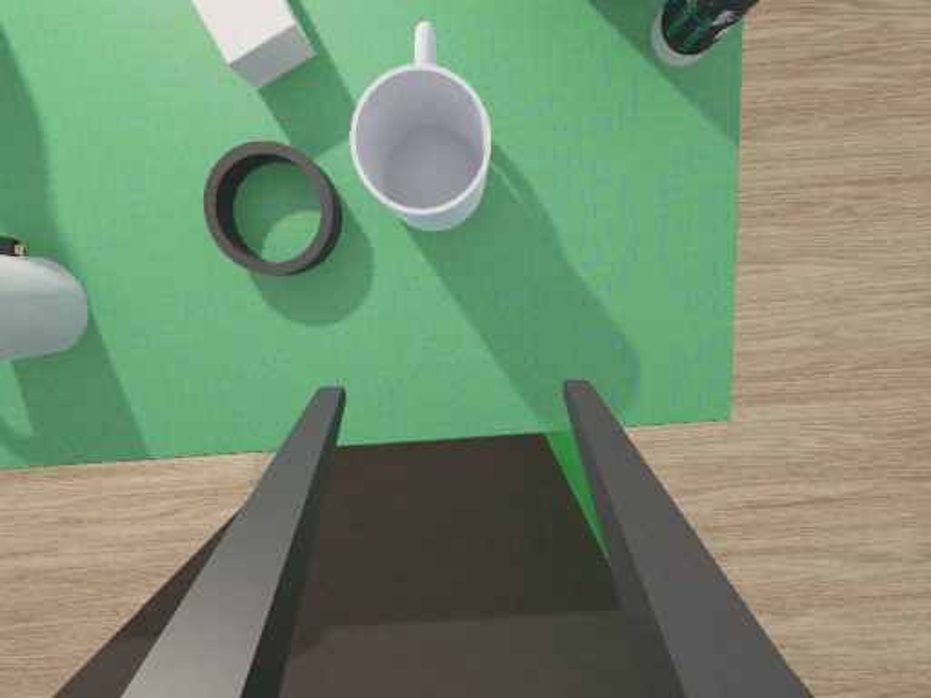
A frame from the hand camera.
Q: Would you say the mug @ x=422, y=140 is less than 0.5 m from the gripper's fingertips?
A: Yes
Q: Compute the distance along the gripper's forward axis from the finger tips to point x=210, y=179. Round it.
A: I'd say 0.23 m.
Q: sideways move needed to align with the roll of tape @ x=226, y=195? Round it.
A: 0.17 m left or so.
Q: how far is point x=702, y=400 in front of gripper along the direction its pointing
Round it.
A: Looks like 0.15 m.
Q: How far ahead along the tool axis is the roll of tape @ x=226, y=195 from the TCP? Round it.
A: That'd be 0.23 m.
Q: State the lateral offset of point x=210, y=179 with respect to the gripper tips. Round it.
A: It comes to 0.17 m left.
